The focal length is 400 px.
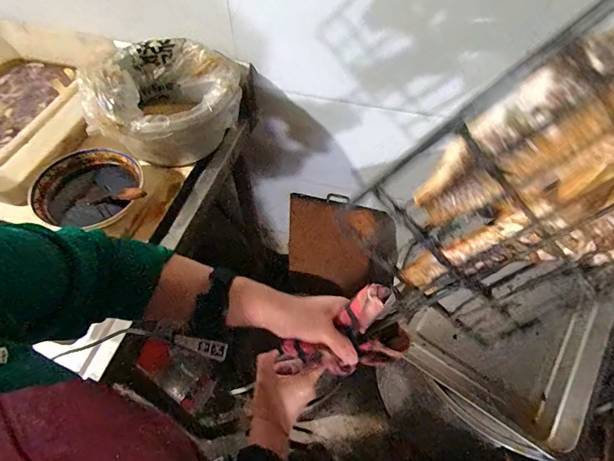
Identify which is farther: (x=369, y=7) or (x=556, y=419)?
(x=369, y=7)

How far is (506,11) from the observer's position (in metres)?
0.706

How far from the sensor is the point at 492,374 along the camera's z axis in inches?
26.87

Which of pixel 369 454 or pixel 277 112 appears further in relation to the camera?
pixel 369 454

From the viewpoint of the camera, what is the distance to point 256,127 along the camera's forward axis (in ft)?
3.615

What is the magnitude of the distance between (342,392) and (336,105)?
966 millimetres

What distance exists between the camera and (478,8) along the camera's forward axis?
716 mm

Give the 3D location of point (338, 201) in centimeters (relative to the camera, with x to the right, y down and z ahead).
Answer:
(9.9, -9.3, 124.9)

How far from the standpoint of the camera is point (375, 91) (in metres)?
0.895

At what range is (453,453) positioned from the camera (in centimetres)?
115.7

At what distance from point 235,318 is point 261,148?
2.539 feet

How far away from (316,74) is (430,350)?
0.640 metres

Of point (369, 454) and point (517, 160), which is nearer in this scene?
point (517, 160)

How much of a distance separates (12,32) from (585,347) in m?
1.359

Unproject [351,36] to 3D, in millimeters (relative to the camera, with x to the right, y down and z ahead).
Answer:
(93, -402, 823)

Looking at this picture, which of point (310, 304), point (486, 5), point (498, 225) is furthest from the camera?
point (486, 5)

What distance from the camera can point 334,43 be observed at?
845 millimetres

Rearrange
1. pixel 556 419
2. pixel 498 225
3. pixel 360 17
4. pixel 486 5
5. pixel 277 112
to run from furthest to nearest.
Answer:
pixel 277 112 > pixel 360 17 > pixel 486 5 > pixel 556 419 > pixel 498 225

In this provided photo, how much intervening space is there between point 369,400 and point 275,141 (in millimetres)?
910

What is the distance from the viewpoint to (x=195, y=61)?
89.6cm

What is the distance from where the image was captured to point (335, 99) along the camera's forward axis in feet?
3.097

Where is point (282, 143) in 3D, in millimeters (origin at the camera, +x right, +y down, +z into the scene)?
(-69, -248, 1129)

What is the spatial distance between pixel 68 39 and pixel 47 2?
169mm
